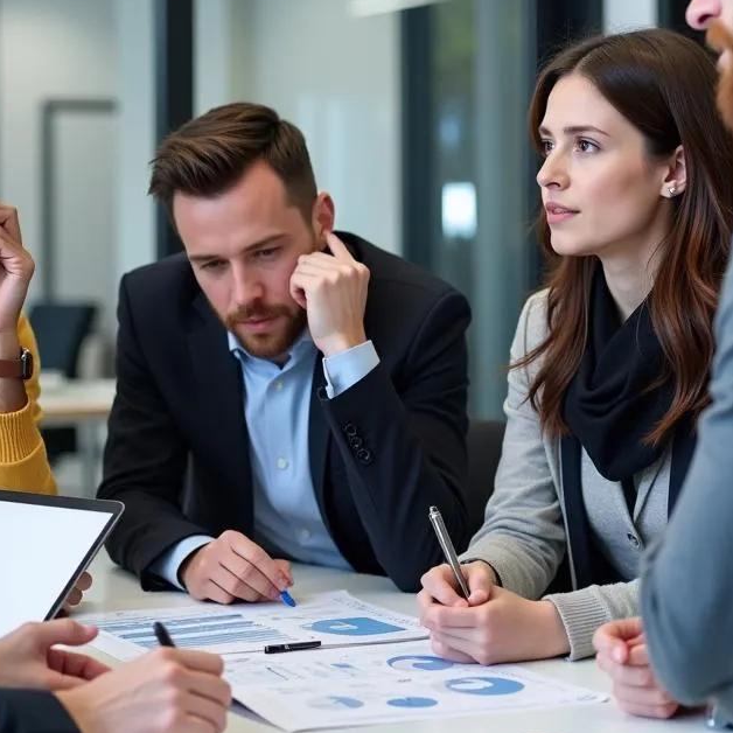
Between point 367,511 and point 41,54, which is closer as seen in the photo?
point 367,511

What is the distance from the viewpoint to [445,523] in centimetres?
252

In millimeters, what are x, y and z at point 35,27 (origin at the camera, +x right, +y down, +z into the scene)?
(-2081, -2132, 10686)

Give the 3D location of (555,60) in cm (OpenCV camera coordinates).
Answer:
(28, -45, 253)

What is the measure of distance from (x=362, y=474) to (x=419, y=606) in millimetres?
352

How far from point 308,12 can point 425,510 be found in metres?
5.92

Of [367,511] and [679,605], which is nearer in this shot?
[679,605]

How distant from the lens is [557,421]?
241 centimetres

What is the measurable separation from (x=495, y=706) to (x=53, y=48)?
9.52 m

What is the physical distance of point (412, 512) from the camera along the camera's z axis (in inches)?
96.7

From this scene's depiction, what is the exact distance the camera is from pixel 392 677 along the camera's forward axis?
6.16 feet

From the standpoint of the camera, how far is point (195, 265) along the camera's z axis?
8.80 ft

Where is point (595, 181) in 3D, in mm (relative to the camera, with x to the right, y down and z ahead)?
(314, -253, 2372)

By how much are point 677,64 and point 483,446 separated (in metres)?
0.82

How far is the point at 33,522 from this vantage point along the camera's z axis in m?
2.06

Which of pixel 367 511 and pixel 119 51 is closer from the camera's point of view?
pixel 367 511

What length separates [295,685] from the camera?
1.82 m

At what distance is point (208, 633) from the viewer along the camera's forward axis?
2.09m

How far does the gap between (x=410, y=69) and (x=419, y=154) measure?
389 mm

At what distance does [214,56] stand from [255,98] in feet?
0.93

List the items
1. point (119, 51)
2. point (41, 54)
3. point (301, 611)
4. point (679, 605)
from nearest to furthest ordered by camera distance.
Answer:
point (679, 605), point (301, 611), point (119, 51), point (41, 54)

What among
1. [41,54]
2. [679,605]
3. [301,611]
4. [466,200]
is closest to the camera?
[679,605]

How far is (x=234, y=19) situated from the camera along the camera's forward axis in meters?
8.26
